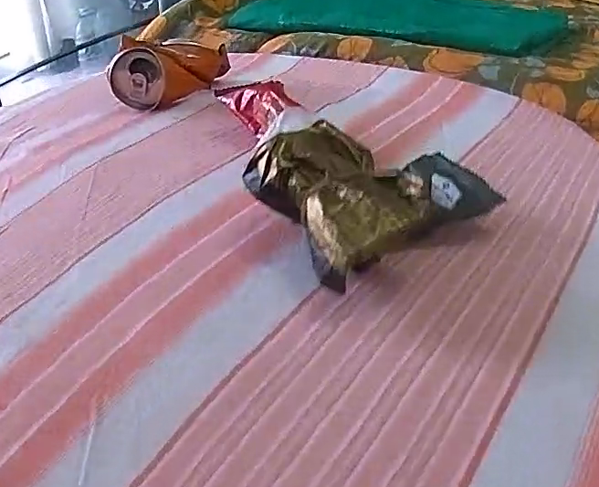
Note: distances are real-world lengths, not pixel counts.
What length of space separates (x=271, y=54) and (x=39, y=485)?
0.437 meters

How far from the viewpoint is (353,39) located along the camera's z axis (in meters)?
0.521

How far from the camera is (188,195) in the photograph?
0.952 ft

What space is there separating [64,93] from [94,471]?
1.461 feet

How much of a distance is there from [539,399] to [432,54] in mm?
389

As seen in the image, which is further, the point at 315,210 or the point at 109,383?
the point at 315,210

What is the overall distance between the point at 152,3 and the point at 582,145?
2.370 m

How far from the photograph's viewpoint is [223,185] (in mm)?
297

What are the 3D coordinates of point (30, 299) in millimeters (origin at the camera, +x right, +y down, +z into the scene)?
(-119, 18, 228)

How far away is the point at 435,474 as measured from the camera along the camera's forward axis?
0.465 feet

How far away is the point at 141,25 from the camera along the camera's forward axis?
189.5cm

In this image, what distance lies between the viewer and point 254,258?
0.236 m

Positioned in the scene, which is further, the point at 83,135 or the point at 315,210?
the point at 83,135

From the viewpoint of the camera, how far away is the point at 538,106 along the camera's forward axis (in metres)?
0.383

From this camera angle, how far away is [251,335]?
196 mm

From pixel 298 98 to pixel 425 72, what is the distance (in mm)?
136

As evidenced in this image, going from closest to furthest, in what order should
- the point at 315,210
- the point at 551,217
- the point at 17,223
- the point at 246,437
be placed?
the point at 246,437
the point at 315,210
the point at 551,217
the point at 17,223

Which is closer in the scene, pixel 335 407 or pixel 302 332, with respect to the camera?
pixel 335 407

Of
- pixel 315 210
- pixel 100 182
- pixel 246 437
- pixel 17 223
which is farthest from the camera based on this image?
pixel 100 182

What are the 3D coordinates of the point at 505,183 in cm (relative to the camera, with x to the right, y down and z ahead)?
(10.7, -3.6, 28.6)

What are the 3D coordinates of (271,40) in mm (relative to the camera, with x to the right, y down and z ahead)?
(-34, -221, 580)

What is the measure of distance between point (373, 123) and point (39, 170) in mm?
220

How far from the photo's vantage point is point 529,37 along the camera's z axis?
0.512m
